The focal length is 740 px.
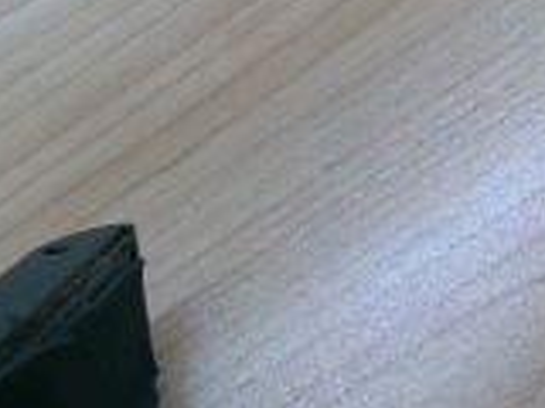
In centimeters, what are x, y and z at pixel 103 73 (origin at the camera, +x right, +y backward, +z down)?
(-2.8, -13.5, -2.2)

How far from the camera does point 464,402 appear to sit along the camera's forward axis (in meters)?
0.099

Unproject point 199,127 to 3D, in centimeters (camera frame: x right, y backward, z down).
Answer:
(-1.1, -12.7, -1.2)

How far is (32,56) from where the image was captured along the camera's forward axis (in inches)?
5.46

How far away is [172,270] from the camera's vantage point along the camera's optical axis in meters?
0.115

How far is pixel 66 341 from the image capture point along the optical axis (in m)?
0.076

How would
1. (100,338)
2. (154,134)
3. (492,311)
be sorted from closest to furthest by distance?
1. (100,338)
2. (492,311)
3. (154,134)

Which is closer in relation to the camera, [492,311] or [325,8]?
[492,311]

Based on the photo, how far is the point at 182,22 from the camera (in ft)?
0.454

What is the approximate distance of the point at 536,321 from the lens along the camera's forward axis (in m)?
0.103

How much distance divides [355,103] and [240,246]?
0.032m

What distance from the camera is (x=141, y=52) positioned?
0.136m

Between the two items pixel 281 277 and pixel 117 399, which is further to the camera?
pixel 281 277

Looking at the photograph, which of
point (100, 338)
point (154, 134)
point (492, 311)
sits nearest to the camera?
point (100, 338)

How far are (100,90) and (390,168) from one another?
5.1 centimetres

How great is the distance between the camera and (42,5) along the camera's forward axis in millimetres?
144

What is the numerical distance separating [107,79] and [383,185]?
0.051m

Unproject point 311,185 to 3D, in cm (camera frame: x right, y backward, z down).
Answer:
(0.7, -11.9, -0.3)

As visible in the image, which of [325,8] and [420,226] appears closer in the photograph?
[420,226]

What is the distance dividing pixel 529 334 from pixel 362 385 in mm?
25

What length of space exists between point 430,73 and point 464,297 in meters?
0.041

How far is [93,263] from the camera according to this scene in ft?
0.282

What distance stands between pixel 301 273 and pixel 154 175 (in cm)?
2.9
